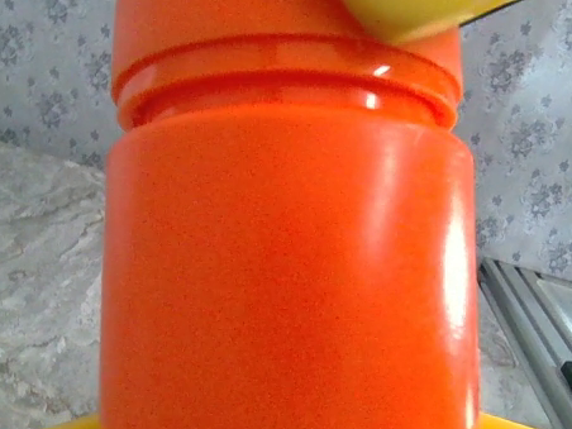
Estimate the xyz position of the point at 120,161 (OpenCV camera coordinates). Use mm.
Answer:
(-21, -7, 62)

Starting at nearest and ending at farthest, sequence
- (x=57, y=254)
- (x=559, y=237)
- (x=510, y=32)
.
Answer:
1. (x=57, y=254)
2. (x=510, y=32)
3. (x=559, y=237)

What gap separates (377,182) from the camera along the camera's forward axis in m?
0.054

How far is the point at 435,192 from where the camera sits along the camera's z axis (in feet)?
0.190

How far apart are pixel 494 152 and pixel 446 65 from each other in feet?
1.982

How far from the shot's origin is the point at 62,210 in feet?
1.579

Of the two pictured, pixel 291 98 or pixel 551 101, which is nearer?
pixel 291 98

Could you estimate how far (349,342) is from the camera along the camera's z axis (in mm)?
52

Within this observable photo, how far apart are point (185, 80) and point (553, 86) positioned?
629 mm

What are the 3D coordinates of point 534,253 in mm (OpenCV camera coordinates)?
(332, 53, 661)

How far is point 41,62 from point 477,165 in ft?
1.821

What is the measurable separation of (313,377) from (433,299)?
0.017 m

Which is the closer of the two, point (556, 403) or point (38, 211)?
point (556, 403)

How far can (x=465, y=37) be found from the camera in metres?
0.572

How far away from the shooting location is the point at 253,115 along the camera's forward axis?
5.4cm

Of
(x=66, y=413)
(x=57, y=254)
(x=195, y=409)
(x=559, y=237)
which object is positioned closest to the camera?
(x=195, y=409)

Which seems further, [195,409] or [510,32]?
[510,32]

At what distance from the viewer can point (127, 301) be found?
5.8cm

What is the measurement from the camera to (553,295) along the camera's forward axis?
0.613m

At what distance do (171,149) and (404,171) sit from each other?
2.6cm

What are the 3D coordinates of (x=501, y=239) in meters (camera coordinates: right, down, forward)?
(0.285, 0.034, 0.658)

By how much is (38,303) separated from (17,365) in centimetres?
6.4

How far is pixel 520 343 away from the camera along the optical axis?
508mm
